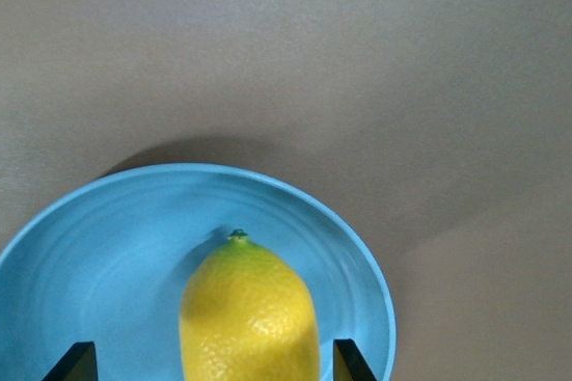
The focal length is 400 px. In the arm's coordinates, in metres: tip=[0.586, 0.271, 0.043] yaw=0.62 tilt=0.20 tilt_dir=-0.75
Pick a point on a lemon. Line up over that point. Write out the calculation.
Lemon: pixel (249, 338)
Spot straight below the gripper: (216, 346)
Offset right in the image ≈ 0.013 m
Offset up in the image ≈ 0.008 m
Image right, in the arm's axes = (cos(yaw), sin(yaw)) = (cos(0.62), sin(0.62)) = (0.814, 0.581)
Image up, in the arm's axes = (-sin(yaw), cos(yaw)) = (-0.581, 0.814)
Move = offset right * image right + offset up * image up = 0.013 * (0.814, 0.581) + 0.008 * (-0.581, 0.814) = (0.006, 0.014) m
Target = tip + move = (0.586, 0.271) + (0.006, 0.014) = (0.592, 0.285) m
Length of the move = sqrt(0.006^2 + 0.014^2) = 0.015 m
Already lined up (within 0.02 m)? 0.015 < 0.02, so yes
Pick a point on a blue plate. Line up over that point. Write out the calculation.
Blue plate: pixel (63, 282)
Spot straight below the gripper: (216, 346)
Offset right in the image ≈ -0.078 m
Offset up in the image ≈ 0.006 m
Image right, in the arm's axes = (cos(yaw), sin(yaw)) = (cos(0.62), sin(0.62)) = (0.814, 0.581)
Image up, in the arm's axes = (-sin(yaw), cos(yaw)) = (-0.581, 0.814)
Move = offset right * image right + offset up * image up = -0.078 * (0.814, 0.581) + 0.006 * (-0.581, 0.814) = (-0.067, -0.040) m
Target = tip + move = (0.586, 0.271) + (-0.067, -0.040) = (0.519, 0.231) m
Length of the move = sqrt((-0.067)^2 + (-0.040)^2) = 0.078 m
Already lined up (within 0.02 m)? 0.078 >= 0.02, so no
